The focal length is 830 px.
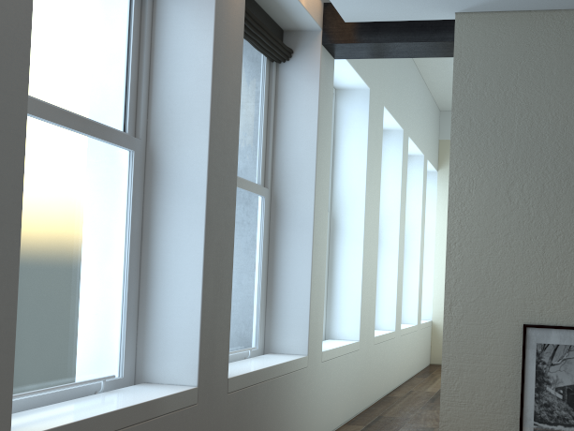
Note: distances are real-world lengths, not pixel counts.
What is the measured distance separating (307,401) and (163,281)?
217cm

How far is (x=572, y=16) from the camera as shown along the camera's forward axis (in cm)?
523

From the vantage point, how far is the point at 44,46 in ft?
11.2

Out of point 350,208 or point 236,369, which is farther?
point 350,208

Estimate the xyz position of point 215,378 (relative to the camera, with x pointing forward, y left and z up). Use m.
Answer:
(4.17, 0.36, -0.82)

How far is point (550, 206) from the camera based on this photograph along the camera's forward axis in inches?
203

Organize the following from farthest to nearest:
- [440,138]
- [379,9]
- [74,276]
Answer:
1. [440,138]
2. [379,9]
3. [74,276]

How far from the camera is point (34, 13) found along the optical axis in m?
3.33

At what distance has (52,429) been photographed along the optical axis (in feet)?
9.17

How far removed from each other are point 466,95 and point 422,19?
64cm

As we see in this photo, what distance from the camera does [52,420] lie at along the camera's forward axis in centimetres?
294

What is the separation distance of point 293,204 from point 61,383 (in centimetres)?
279

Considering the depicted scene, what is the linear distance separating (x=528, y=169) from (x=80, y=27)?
2921 mm

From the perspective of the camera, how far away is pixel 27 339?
3.24m

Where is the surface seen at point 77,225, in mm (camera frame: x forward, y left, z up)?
(3566, 875, -44)

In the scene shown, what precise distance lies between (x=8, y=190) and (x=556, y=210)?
11.9ft

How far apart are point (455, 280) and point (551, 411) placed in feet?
3.32

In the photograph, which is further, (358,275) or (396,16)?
(358,275)

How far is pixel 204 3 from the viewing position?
4119mm

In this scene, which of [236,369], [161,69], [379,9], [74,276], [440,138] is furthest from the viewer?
[440,138]

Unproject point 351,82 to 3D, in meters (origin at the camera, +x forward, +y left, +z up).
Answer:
(7.51, -0.58, 1.19)

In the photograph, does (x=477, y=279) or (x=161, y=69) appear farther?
(x=477, y=279)

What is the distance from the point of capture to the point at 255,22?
17.4 ft
